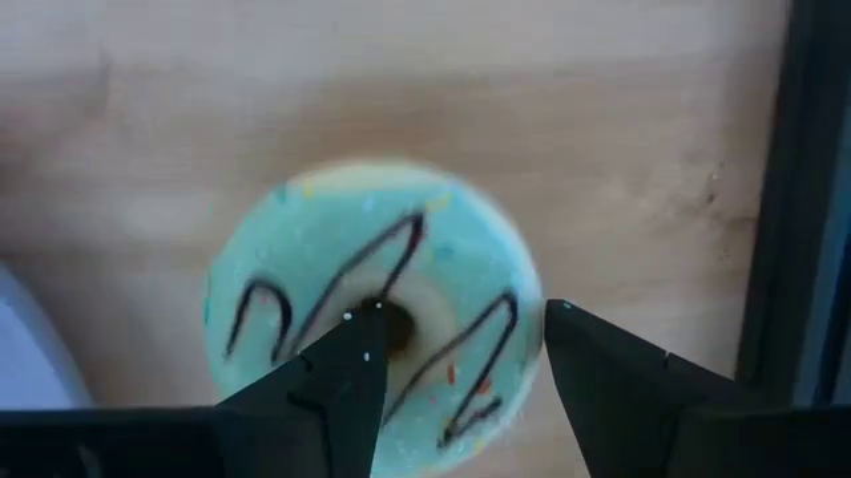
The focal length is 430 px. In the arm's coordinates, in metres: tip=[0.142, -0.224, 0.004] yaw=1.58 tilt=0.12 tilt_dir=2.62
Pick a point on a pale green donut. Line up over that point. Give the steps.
Pale green donut: pixel (447, 275)
Where the gripper would land: (465, 316)
Error right in the image ≈ -0.006 m
Error up in the image ≈ 0.014 m
Image right, in the arm's axes = (cos(yaw), sin(yaw)) = (cos(1.58), sin(1.58)) = (-0.009, 1.000)
Image up, in the arm's axes = (-sin(yaw), cos(yaw)) = (-1.000, -0.009)
Move = error right * image right + error up * image up = -0.006 * (-0.009, 1.000) + 0.014 * (-1.000, -0.009) = (-0.014, -0.006) m
Goal = tip + move = (0.142, -0.224) + (-0.014, -0.006) = (0.128, -0.230) m
Distance to move = sqrt((-0.014)^2 + (-0.006)^2) = 0.015 m
Lined up to begin with (within 0.02 m)? 0.015 < 0.02, so yes
